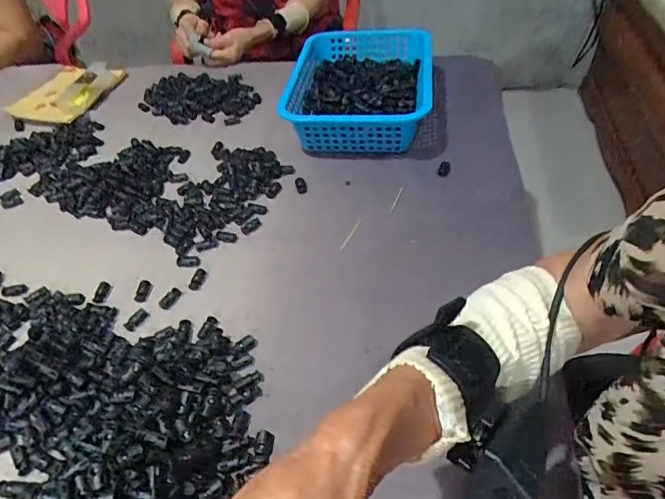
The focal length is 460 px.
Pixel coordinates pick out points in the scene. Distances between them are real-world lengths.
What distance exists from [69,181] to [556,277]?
2.317 ft

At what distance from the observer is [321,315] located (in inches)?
20.19

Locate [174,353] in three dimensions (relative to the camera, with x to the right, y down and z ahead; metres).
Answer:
(-0.161, 0.106, 0.467)

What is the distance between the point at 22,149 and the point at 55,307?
39.2 centimetres

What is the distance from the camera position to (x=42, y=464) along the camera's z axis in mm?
414

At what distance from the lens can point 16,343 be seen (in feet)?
1.706

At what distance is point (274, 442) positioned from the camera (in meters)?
0.411

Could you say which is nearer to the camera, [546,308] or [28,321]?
[546,308]

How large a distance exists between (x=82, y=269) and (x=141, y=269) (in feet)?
0.256

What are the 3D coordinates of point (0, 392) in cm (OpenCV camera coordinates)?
(-32.6, 14.0, 44.9)

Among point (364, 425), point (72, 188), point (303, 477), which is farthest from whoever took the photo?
point (72, 188)

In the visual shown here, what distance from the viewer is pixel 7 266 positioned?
607mm

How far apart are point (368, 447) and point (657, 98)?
1.297 meters

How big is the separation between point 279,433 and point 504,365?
0.780 ft

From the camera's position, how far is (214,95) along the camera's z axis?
2.901 ft

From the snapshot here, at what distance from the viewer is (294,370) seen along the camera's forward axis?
46.8cm

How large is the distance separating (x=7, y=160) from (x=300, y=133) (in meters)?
0.505

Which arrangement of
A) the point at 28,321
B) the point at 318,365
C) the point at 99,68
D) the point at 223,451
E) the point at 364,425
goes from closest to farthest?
the point at 364,425
the point at 223,451
the point at 318,365
the point at 28,321
the point at 99,68

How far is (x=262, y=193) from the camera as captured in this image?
655 mm

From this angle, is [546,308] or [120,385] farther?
[120,385]

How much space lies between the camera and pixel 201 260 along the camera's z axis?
57.8 centimetres

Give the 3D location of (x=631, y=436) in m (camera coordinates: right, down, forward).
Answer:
(0.182, 0.113, 0.278)

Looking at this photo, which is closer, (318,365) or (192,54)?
(318,365)
